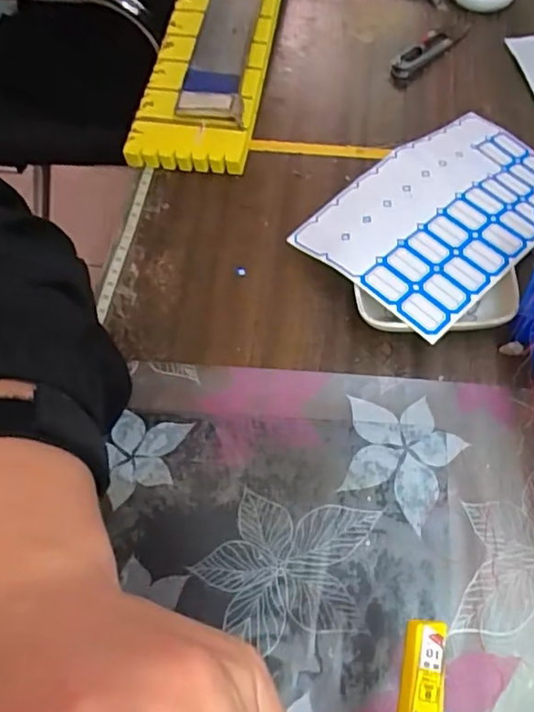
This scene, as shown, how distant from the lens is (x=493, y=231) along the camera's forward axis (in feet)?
1.11

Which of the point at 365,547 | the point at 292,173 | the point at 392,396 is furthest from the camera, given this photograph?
the point at 292,173

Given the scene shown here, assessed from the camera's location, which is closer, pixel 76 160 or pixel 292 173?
pixel 292 173

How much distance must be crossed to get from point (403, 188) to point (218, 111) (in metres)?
0.15

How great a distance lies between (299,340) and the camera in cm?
33.6

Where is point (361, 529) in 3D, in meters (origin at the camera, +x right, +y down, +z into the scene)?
(0.050, 0.090, 0.272)

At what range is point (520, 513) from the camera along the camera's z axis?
265 mm

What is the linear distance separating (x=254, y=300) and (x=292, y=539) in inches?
6.12

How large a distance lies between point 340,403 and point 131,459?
0.11 m

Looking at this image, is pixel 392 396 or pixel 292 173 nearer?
pixel 392 396

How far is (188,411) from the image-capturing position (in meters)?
0.32

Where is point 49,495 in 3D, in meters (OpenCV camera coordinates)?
(-0.070, 0.050, 0.209)

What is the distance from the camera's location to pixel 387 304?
31.7 centimetres

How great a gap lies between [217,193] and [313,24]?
21.9 centimetres

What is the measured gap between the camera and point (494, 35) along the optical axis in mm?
512

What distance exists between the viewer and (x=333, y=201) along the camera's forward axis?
0.37 metres

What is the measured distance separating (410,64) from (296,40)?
105 mm

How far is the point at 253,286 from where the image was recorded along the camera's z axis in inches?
14.58

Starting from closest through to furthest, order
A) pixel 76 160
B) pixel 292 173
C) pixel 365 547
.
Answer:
pixel 365 547, pixel 292 173, pixel 76 160

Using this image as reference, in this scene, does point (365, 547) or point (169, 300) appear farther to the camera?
point (169, 300)

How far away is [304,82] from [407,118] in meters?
0.09

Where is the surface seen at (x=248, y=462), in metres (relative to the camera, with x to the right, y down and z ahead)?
(-0.005, 0.059, 0.301)

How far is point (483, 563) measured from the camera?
0.834 ft
